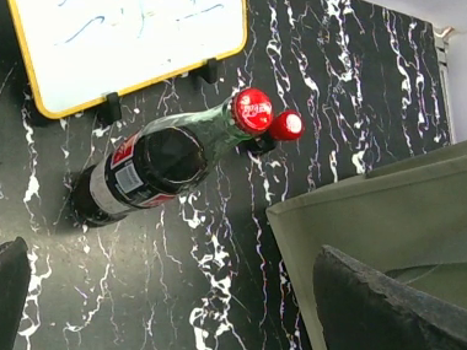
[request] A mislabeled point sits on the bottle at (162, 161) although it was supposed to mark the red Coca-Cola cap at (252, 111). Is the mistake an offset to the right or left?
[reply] left
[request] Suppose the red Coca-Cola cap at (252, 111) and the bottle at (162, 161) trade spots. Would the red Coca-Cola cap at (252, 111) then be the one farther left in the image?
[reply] yes
